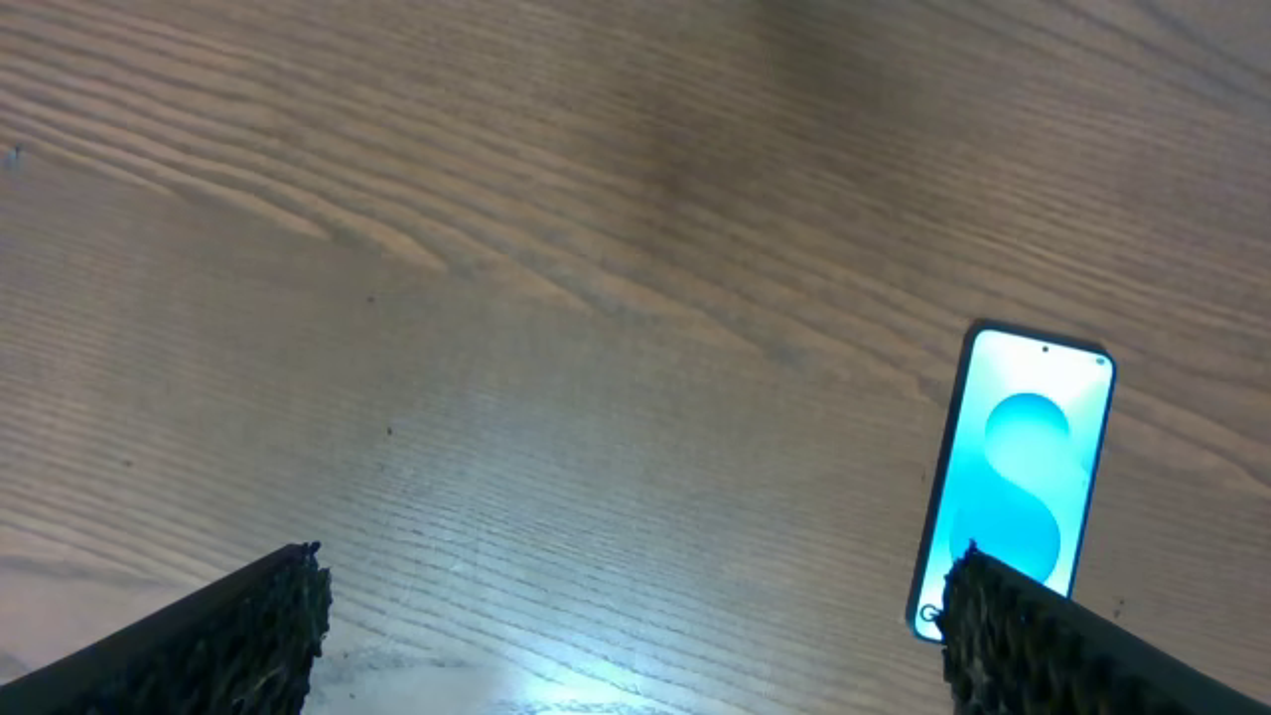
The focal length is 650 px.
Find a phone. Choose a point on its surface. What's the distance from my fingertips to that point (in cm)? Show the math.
Where the fingertips would meet: at (634, 586), depth ~ 9.5 cm
Phone: at (1013, 485), depth ~ 31.5 cm
Ahead = object depth - fingertip depth = 31.5 - 9.5 = 22.0 cm
Right of the fingertips ~ 18.4 cm
Down from the fingertips ~ 2.9 cm
Distance = sqrt(ahead**2 + right**2 + down**2) = sqrt(22.0**2 + 18.4**2 + 2.9**2) = 28.8 cm
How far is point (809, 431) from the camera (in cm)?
32.0
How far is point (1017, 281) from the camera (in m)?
0.326
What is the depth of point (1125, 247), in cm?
32.9
